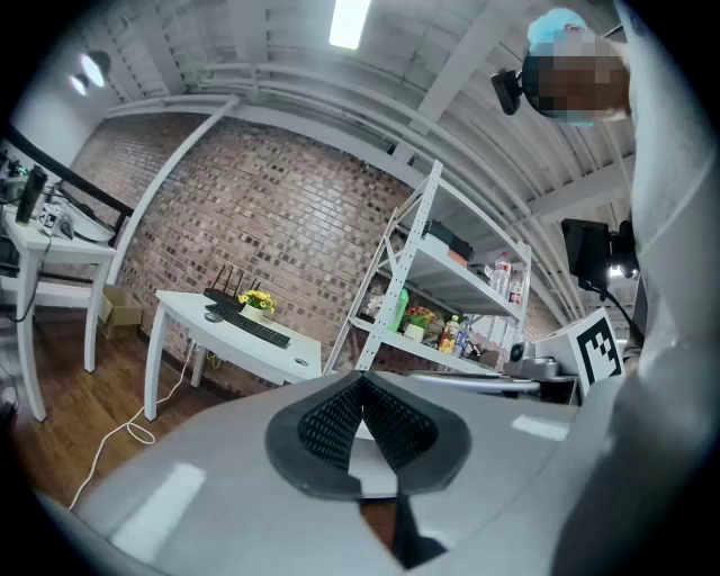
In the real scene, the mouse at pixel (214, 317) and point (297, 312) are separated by 0.609 m, point to point.
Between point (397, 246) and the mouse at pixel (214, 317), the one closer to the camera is the mouse at pixel (214, 317).
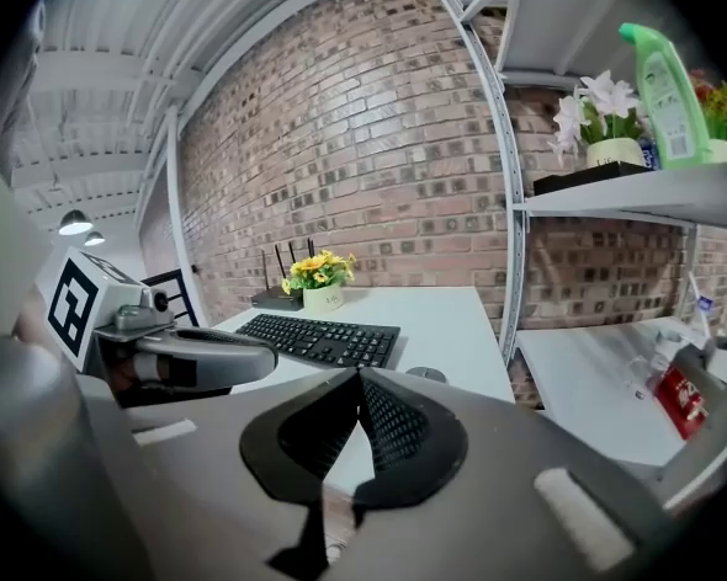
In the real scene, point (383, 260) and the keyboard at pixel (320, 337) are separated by 0.400 m, point to point.
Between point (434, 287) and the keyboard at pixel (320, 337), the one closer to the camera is the keyboard at pixel (320, 337).
